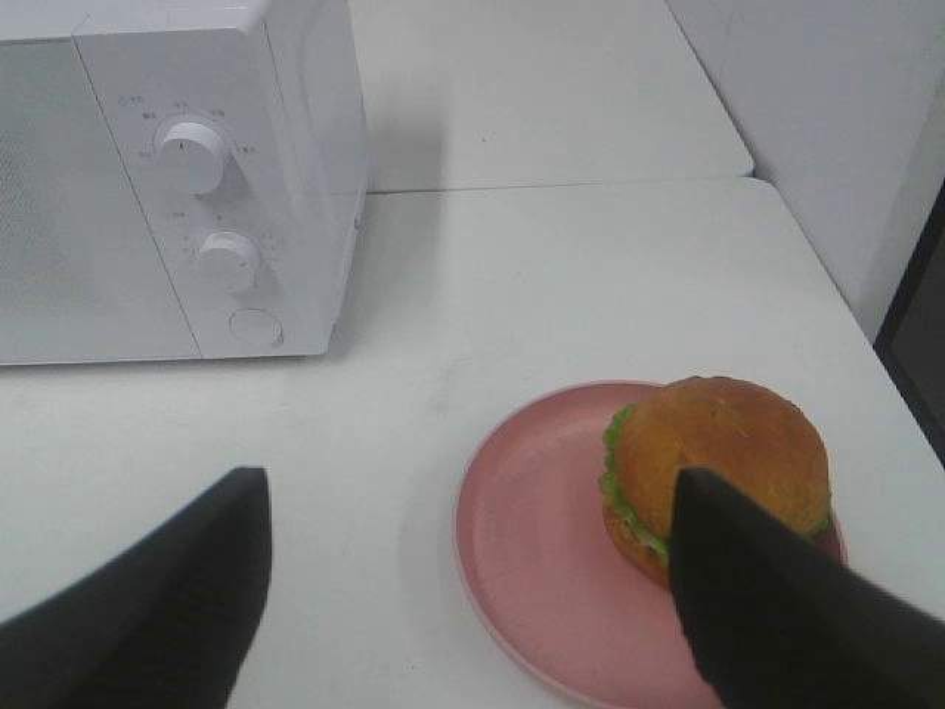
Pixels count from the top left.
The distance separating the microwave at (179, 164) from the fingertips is 36.3 centimeters.
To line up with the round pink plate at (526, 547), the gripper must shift right.
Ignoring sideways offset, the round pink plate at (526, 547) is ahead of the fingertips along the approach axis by 25.1 centimeters.
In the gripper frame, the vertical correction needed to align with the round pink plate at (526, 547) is 19.9 centimeters down.
